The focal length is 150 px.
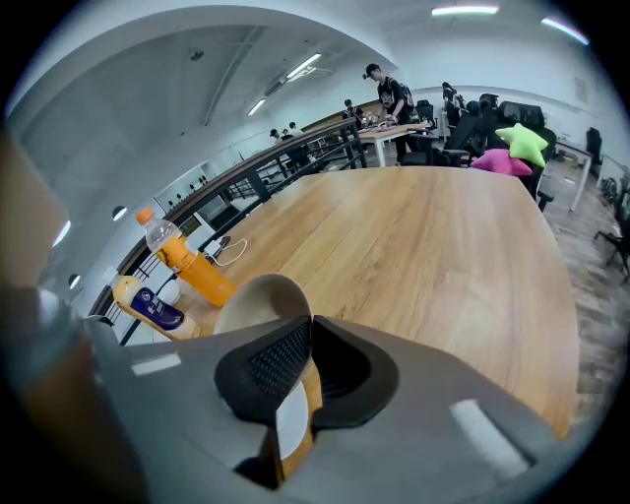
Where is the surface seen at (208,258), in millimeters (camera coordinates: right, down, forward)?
(-386, 42, 476)

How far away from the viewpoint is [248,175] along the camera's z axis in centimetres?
75.2

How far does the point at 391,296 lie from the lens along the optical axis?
0.19 meters

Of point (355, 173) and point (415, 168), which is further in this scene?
point (355, 173)

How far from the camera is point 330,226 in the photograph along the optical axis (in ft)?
1.20

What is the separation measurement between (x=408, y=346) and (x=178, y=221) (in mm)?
857

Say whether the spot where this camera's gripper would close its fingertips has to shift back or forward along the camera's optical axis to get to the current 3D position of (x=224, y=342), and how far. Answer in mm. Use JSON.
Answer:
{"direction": "back", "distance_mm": 32}

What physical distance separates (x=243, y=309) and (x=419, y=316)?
20.7cm

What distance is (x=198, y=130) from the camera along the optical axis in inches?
151.18

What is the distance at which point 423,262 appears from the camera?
0.20 meters

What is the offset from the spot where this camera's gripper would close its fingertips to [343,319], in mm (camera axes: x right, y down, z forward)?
(46, 46, 84)

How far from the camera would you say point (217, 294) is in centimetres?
26.7

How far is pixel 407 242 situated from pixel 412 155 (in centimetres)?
179.5

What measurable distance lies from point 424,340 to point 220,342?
199mm

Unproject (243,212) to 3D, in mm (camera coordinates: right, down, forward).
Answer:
(-406, -201, 800)

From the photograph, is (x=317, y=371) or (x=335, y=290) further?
(x=335, y=290)

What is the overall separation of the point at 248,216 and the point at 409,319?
73.3 centimetres

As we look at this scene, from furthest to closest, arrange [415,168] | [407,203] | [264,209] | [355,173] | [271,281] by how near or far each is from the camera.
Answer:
1. [264,209]
2. [355,173]
3. [415,168]
4. [407,203]
5. [271,281]

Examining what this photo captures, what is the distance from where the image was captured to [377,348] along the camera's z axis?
74mm

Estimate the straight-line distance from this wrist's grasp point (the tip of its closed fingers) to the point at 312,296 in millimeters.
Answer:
133

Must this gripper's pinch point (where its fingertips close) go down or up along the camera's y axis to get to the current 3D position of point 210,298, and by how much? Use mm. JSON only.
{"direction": "down", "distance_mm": 56}

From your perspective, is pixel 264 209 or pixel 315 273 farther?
pixel 264 209

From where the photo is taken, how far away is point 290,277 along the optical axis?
28.7 cm

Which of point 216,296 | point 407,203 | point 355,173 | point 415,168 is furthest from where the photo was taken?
point 355,173

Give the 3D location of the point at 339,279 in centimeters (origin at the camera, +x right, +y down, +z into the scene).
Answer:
(4.1, 5.4, 24.4)

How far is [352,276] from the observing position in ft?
0.78

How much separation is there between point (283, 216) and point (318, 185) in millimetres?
242
